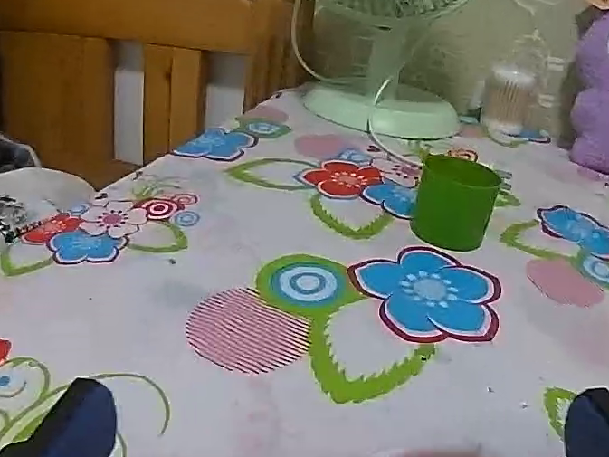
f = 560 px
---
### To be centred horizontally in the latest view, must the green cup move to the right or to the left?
left

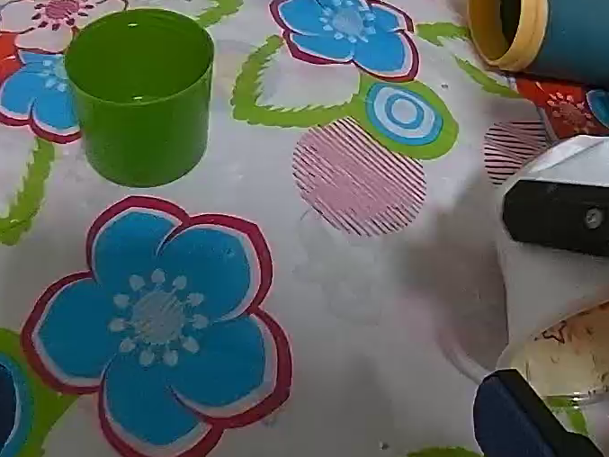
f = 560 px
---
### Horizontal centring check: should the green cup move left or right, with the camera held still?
right

